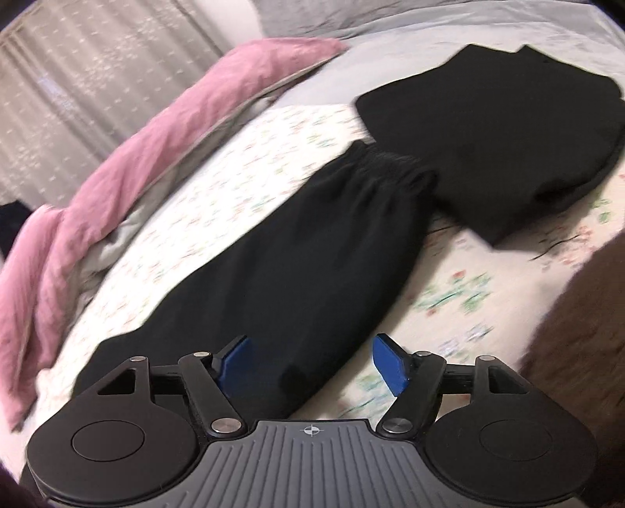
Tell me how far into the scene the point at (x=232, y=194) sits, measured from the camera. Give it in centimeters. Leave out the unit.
45.8

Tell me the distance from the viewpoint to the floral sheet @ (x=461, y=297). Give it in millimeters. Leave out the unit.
160

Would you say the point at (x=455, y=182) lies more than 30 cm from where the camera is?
No.

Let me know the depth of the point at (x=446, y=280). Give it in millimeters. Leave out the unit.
173

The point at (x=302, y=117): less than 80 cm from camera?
Yes.

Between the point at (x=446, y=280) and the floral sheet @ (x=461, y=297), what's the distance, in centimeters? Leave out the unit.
1.7

